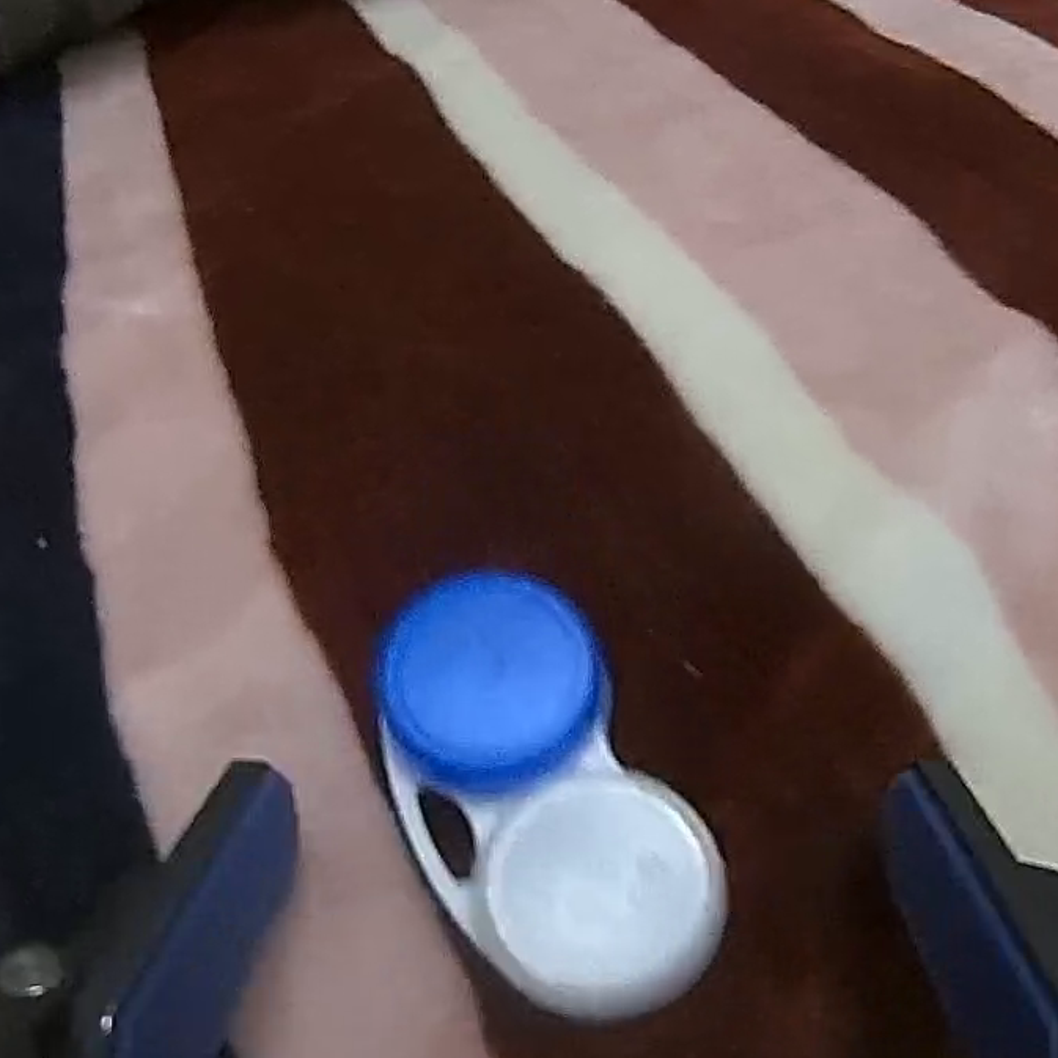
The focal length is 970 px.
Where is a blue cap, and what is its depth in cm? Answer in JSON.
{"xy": [495, 684], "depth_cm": 11.6}
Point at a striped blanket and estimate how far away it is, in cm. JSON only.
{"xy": [1028, 335], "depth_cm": 18.7}
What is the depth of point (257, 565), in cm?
15.2
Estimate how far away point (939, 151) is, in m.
0.234
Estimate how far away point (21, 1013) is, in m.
0.063
